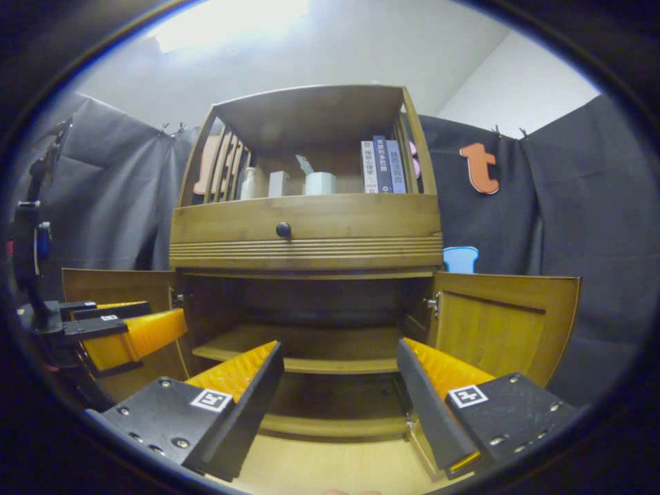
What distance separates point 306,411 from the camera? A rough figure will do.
52 cm

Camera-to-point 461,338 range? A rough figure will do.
26 cm

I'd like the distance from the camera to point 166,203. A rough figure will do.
78 cm

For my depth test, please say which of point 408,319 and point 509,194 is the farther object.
point 509,194

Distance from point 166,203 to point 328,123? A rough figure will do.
78 cm

